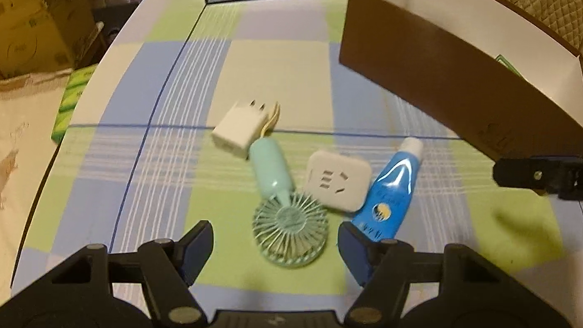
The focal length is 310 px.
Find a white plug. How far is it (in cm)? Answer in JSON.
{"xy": [338, 179], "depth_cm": 26.2}
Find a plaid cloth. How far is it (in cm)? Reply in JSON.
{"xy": [138, 170], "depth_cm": 30.9}
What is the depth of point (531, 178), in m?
0.146
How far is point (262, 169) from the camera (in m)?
0.283
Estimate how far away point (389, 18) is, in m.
0.305
